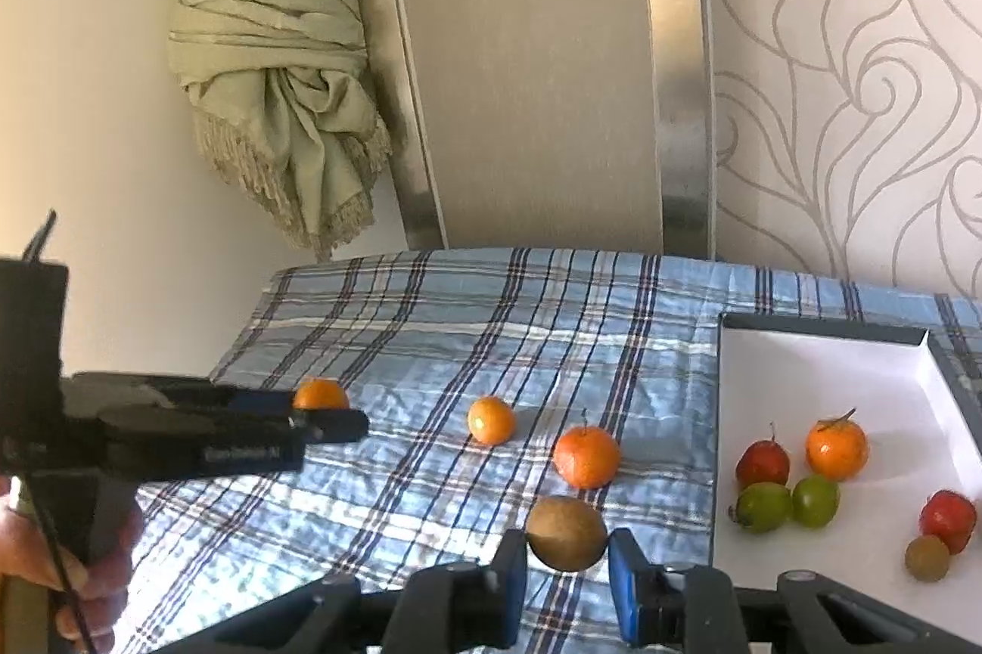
Along the camera's viewing axis, the orange mandarin at (837, 449) is 29.4 centimetres out.
To grasp the stemmed mandarin at (587, 457), the gripper must open about 3.9 centimetres.
The direct distance between the smaller orange fruit at (491, 419) and the tray at (964, 425) works out to 31.2 centimetres.
Of the small brown fruit at (567, 532) and the tray at (964, 425), the camera is closer to the small brown fruit.
